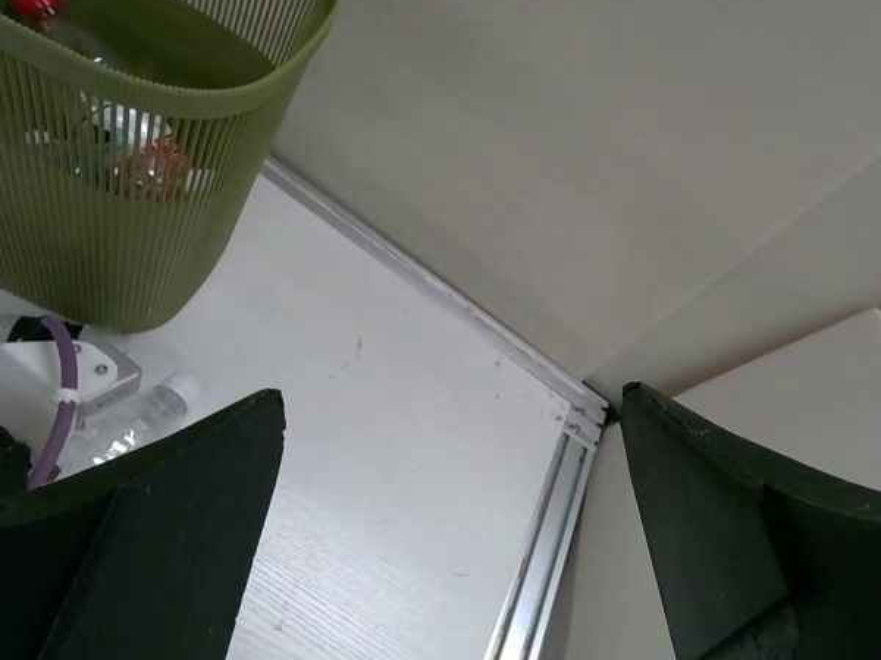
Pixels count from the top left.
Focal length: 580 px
<question>Taking x to grow rightward, would the offset dx = x_centre - x_object for the lid at x=178, y=382 be positive or negative? Return JSON.</question>
<answer>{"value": "positive"}</answer>
<question>Going to the bottle at x=135, y=423 and then back again, does the gripper move rightward first, in the camera's view? Return JSON.</question>
<answer>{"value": "no"}</answer>
